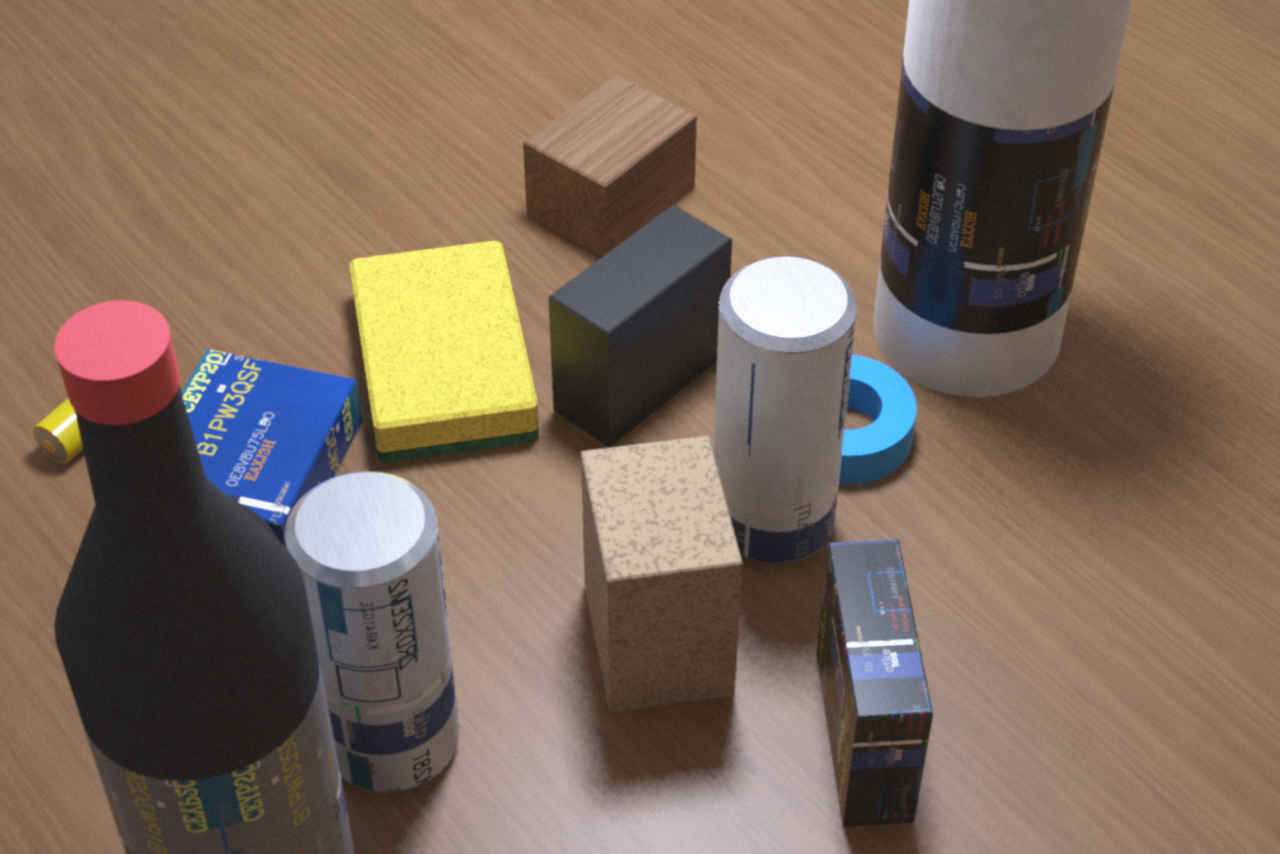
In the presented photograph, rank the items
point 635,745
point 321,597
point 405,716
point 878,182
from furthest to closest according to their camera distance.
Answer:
point 878,182, point 635,745, point 405,716, point 321,597

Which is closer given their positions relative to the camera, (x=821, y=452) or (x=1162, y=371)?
(x=821, y=452)

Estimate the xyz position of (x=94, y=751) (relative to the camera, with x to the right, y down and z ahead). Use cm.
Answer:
(-17.0, 10.1, 65.5)

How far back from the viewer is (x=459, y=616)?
0.873m

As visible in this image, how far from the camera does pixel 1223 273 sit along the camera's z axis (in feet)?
3.335

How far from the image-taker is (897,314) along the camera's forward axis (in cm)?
95.1

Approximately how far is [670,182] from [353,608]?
0.378 metres

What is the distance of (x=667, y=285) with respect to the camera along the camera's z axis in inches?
35.62

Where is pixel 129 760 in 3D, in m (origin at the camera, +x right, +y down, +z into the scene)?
(-0.155, 0.101, 0.638)

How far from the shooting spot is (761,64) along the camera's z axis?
3.704 feet

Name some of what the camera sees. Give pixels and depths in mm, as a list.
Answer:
- sponge [443,352]: 943 mm
- box [638,324]: 901 mm

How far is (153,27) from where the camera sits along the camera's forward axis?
1.151m

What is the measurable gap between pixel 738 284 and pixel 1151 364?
10.08 inches

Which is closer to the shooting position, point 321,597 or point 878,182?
point 321,597

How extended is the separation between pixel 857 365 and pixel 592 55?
0.284 metres

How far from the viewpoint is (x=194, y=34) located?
114.7 centimetres

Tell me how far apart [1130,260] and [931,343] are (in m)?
0.141

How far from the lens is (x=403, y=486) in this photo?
2.438 ft
